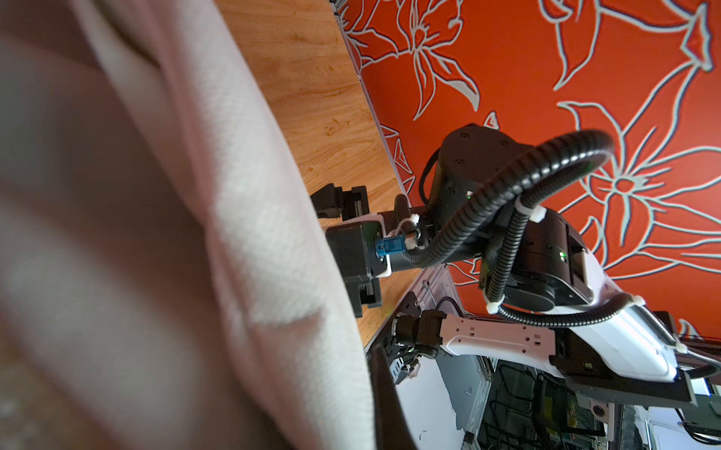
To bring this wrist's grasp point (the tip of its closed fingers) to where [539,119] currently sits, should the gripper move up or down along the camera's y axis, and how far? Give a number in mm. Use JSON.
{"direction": "up", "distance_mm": 250}

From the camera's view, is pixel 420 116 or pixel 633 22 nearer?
pixel 633 22

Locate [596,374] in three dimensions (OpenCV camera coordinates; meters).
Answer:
(0.313, 0.198, 0.340)

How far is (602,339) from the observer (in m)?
0.269

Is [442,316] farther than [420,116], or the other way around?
[420,116]

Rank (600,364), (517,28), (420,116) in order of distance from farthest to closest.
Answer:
(420,116) > (517,28) > (600,364)

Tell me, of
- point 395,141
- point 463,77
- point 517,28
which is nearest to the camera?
point 517,28

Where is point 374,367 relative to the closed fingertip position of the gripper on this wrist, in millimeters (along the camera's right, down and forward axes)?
(3, -5, -14)

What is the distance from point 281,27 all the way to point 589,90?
0.613m

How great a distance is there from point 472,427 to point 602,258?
637mm

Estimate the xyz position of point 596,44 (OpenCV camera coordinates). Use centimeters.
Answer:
(41.7, -29.2, 45.2)

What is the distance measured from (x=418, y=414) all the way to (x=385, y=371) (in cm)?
71.8

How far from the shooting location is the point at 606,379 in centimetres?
32.9

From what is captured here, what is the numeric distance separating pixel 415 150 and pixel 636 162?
1.512 feet

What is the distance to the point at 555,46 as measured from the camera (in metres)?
0.485

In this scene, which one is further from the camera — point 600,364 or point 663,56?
point 663,56

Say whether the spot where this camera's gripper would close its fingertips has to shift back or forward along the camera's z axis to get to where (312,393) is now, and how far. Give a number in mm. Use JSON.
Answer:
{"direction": "back", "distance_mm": 44}

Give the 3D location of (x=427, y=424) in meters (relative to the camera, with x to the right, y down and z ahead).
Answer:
(0.166, 0.510, 0.665)

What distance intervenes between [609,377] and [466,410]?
2.035 ft

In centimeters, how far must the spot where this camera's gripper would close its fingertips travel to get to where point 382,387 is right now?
2.5

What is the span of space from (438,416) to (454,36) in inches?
36.21

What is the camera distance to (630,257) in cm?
54.7

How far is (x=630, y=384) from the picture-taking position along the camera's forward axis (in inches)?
12.14

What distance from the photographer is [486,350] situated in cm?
47.2

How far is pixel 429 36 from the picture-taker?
0.604 meters

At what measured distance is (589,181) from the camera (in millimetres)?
538

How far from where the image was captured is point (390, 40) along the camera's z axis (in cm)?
65.9
